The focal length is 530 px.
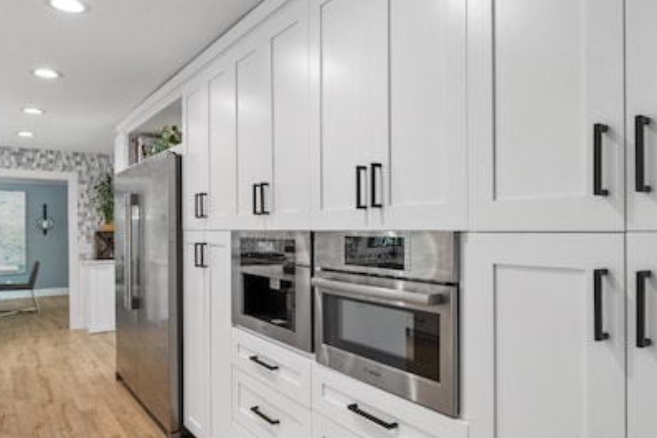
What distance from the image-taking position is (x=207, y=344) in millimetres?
3026

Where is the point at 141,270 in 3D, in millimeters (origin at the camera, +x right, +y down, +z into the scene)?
(-1354, 372, 3907)

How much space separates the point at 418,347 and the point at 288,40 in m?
1.37

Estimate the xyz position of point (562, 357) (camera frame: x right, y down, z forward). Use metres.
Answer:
(0.52, 0.31, 1.16)

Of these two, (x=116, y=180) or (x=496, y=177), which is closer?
(x=496, y=177)

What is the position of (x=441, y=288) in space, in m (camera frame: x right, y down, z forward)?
(0.32, 0.19, 1.46)

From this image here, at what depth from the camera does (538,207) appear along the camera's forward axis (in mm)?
1197

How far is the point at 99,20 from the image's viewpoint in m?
2.66

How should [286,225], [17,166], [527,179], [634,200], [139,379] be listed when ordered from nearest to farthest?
[634,200] < [527,179] < [286,225] < [139,379] < [17,166]

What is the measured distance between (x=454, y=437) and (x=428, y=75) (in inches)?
39.5

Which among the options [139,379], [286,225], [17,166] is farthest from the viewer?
[17,166]

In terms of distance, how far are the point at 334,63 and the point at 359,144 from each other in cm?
35

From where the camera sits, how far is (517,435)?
4.12 feet

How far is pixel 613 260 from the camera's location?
3.47 ft

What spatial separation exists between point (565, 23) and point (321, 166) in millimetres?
1027

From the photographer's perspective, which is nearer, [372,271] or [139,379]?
[372,271]

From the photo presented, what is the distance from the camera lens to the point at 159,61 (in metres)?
3.31

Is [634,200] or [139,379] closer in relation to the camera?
[634,200]

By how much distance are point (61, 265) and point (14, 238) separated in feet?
3.37

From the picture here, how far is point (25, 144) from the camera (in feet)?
22.6

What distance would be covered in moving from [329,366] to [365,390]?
0.23 meters

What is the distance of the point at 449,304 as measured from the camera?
1434 mm

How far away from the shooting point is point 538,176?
1205 mm
